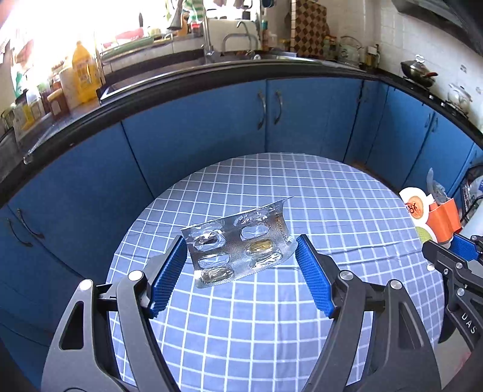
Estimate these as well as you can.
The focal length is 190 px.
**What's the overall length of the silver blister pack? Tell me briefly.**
About 0.065 metres.

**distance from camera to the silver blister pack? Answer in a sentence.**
I'd estimate 0.116 metres.

